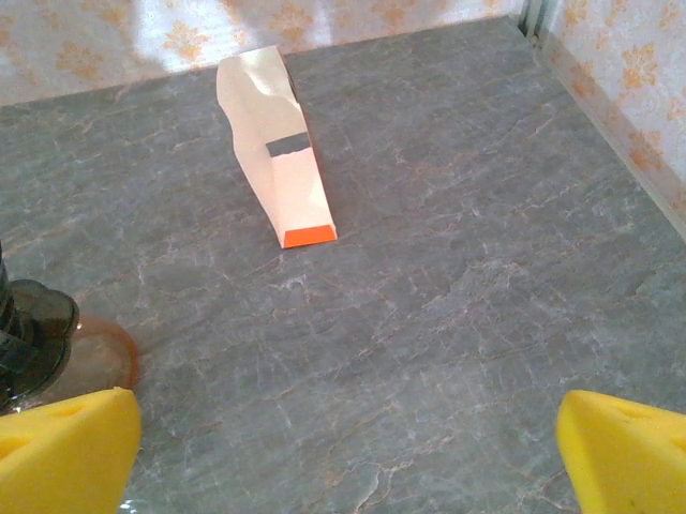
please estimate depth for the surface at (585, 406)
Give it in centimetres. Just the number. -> 8.3
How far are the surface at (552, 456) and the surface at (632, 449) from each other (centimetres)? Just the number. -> 26.3
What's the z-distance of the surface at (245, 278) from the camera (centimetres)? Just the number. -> 38.9
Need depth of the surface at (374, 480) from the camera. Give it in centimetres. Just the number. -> 29.1
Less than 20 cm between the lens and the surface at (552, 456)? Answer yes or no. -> no
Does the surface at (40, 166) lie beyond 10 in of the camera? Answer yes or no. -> yes
